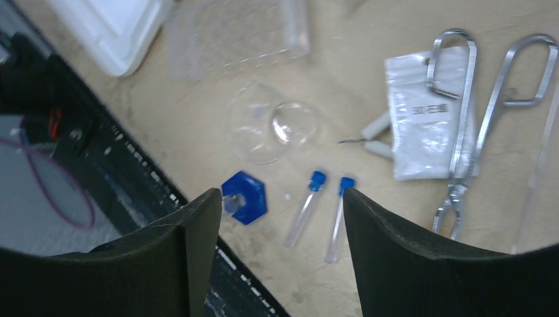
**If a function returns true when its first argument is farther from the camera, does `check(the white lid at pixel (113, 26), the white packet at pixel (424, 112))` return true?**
yes

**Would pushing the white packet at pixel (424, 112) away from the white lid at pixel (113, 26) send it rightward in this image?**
yes

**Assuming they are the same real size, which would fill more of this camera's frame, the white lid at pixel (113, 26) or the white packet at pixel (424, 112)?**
the white packet

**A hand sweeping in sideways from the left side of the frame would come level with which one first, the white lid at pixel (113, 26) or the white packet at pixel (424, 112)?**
the white lid

